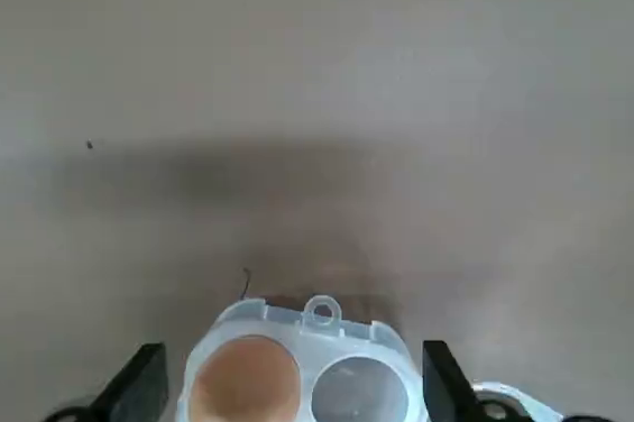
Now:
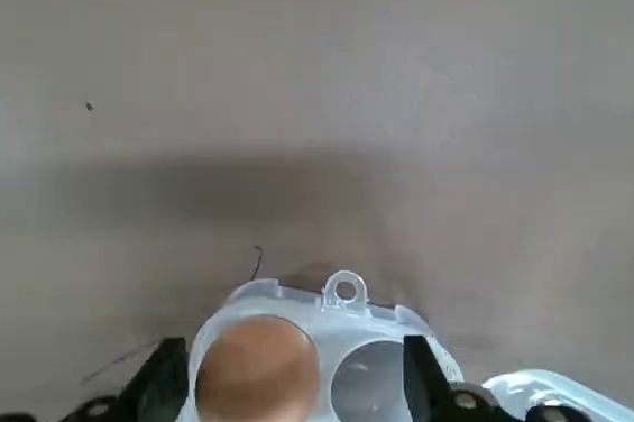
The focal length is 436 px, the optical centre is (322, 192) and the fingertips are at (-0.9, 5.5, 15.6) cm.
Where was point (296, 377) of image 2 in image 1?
[279, 391]
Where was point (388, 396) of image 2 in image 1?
[367, 403]
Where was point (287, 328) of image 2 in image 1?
[271, 346]
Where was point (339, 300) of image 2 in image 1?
[317, 322]
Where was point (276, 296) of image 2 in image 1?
[262, 318]
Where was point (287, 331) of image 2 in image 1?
[271, 349]
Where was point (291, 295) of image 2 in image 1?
[274, 317]
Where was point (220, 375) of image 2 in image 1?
[209, 391]
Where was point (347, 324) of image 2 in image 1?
[324, 343]
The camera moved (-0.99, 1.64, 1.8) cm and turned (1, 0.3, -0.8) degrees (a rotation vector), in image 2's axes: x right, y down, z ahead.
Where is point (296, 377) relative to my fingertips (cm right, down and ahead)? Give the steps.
Same point in image 1: (279, 391)
Lens distortion: small
Without the rotation = (279, 391) rotated by (-1, -0.3, 0.8) degrees = (273, 400)
Shift in x = 273 - 296 = -23 px
Pixels from centre = 273 - 322 = -49 px
Depth = (focal length * move right - pixels from centre * move ahead) / shift = (436 * (-0.99) - (-49) * 1.8) / (-23) = (-431.64 - (-88.2)) / (-23) = -343.44 / (-23) = 14.9 cm
Right of the camera = (x - centre x) * depth / focal length = (296 - 322) * 14.9 / 436 = -0.9 cm
Down from the camera = (y - centre y) * depth / focal length = (377 - 192) * 14.9 / 436 = 6.3 cm
From the fingertips = (right, down, depth) - fingertips = (-0.9, 6.3, 14.9) - (-0.9, 5.5, 15.6) = (0.0, 0.8, -0.7) cm
Between the fingers? yes
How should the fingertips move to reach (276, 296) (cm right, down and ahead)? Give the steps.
Same point in image 1: (262, 318)
Lens distortion: small
Without the rotation = (262, 318) rotated by (-1, -0.3, 0.8) degrees = (258, 326)
Shift in y = 326 - 296 = 30 px
Pixels from centre = 326 - 192 = 134 px
Depth = (focal length * move down - pixels from centre * move ahead) / shift = (436 * 1.64 - 134 * 1.8) / 30 = (715.04 - 241.2) / 30 = 473.84 / 30 = 15.8 cm
Right of the camera = (x - centre x) * depth / focal length = (276 - 322) * 15.8 / 436 = -1.7 cm
Down from the camera = (y - centre y) * depth / focal length = (296 - 192) * 15.8 / 436 = 3.8 cm
From the fingertips = (right, down, depth) - fingertips = (-1.7, 3.8, 15.8) - (-0.9, 5.5, 15.6) = (-0.8, -1.7, 0.2) cm
Between the fingers? maybe
